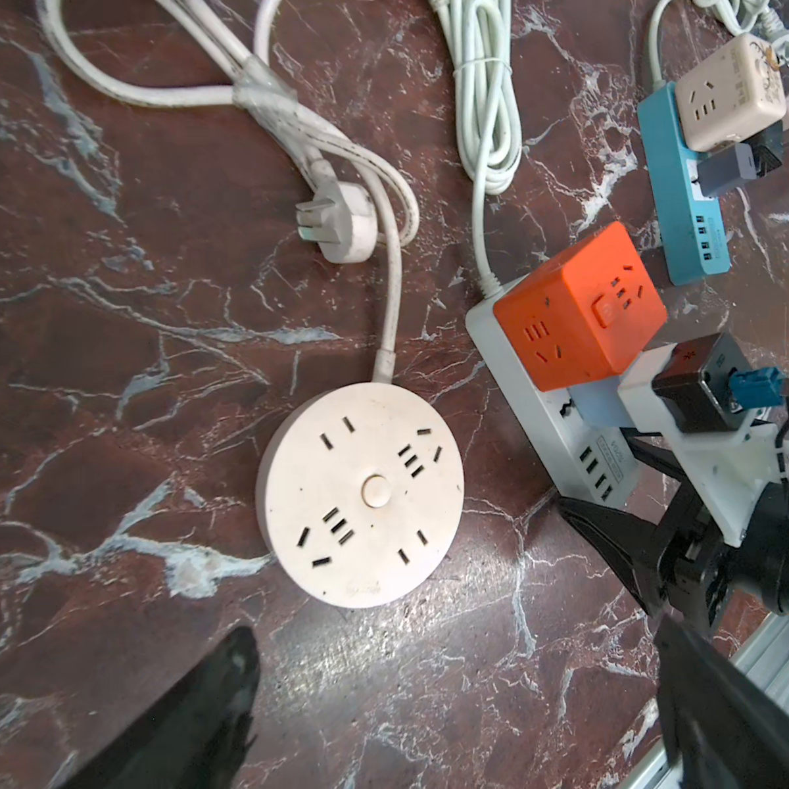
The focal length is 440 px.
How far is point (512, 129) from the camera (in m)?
0.29
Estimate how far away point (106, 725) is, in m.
0.18
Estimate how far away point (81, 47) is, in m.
0.19
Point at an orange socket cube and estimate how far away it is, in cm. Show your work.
Location: (581, 316)
Edge pixels: (517, 355), (649, 279)
Apparent size = sqrt((649 - 517)^2 + (355 - 279)^2) = 152 px
Real size ≈ 8.1 cm
Depth = focal length * real size / apparent size = 440 * 8.1 / 152 = 23.4 cm
